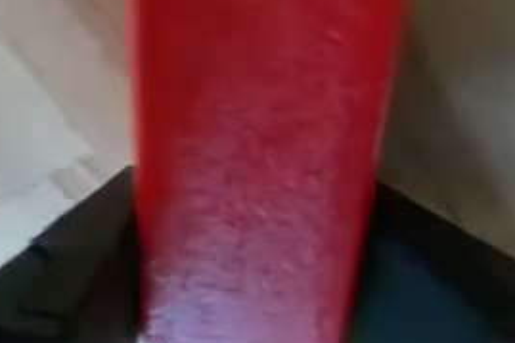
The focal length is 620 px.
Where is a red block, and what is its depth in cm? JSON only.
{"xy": [265, 123], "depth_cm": 7.5}
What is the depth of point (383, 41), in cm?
7.0
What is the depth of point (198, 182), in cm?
7.9
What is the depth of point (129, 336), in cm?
8.3
